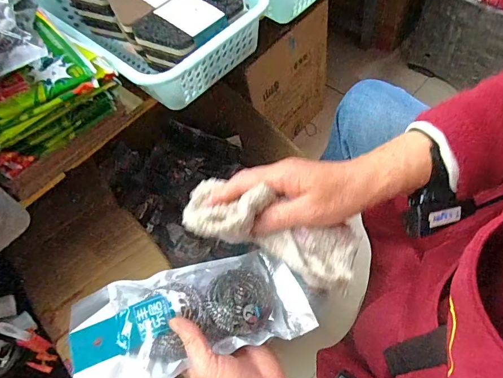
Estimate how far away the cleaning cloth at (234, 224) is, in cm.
31.6
